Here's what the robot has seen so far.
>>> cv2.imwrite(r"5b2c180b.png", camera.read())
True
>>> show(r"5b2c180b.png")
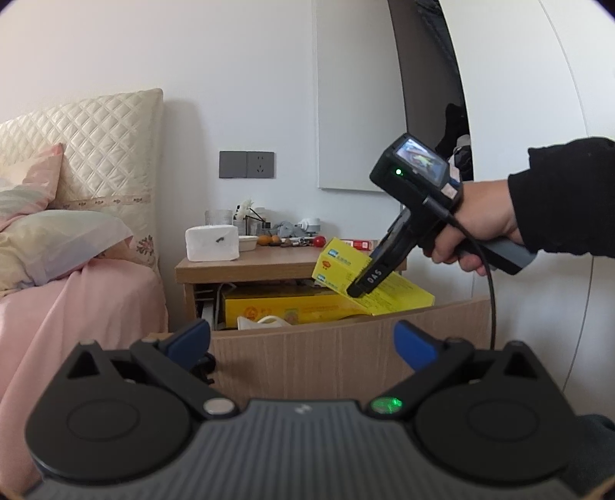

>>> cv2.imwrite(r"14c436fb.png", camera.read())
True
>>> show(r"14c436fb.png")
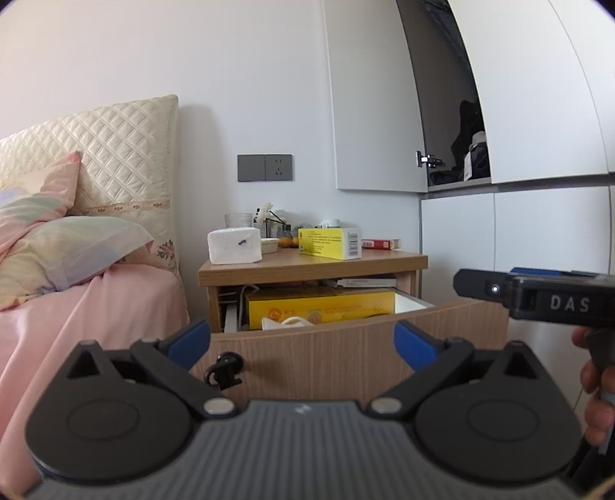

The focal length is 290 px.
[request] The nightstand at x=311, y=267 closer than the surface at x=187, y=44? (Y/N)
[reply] Y
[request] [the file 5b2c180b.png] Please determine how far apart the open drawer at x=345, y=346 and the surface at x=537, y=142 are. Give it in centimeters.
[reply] 61.0
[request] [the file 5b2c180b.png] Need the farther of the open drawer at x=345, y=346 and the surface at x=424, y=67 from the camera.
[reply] surface at x=424, y=67
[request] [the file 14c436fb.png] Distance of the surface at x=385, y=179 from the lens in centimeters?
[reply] 92.0
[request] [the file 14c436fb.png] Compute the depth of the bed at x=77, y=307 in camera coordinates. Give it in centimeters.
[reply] 26.4
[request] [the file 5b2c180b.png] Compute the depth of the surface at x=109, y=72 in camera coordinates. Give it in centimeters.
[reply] 63.9
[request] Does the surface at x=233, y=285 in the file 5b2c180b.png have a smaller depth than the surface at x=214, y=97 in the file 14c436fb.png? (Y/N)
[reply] Y
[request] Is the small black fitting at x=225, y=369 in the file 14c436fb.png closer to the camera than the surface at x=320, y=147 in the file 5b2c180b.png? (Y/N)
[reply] Y
